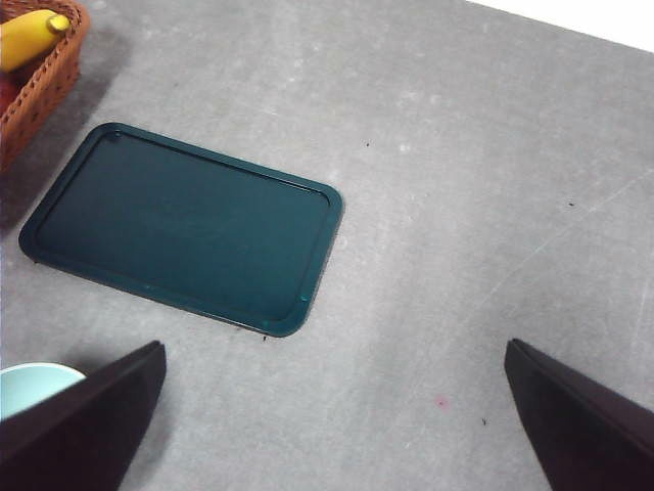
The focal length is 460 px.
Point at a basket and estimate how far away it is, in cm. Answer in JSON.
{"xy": [53, 79], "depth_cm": 44.1}
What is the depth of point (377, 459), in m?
0.365
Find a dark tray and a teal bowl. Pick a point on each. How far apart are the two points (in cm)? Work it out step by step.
Dark tray: pixel (194, 229), depth ≈ 43.7 cm
Teal bowl: pixel (28, 384), depth ≈ 33.4 cm
Offset across the image ≈ 14.5 cm
Depth offset = 43.7 - 33.4 = 10.3 cm
Total distance = √(offset across the image² + depth offset²) = √(14.5² + 10.3²) = 17.8 cm
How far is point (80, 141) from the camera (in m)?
0.472
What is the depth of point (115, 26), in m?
0.551
